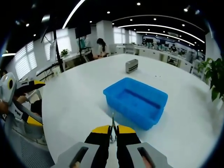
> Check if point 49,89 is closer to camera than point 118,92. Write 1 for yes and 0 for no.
0
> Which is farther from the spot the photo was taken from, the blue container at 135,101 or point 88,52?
Point 88,52.
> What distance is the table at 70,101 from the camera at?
~26.1 centimetres.
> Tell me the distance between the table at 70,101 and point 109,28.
~466.2 centimetres.
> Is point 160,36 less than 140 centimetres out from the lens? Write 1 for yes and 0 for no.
0
